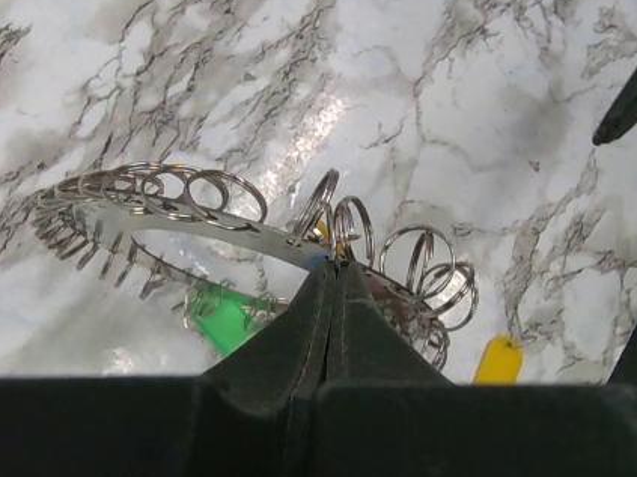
Between pixel (109,29) and pixel (181,136), what's the distance? Give it in inches.
around 2.9 inches
Range to pixel (568,200)? Give it in inches.
around 14.2 inches
Distance from camera to pixel (109,29) minus distance to pixel (500,431): what is it? Give it in inches.
around 11.6 inches
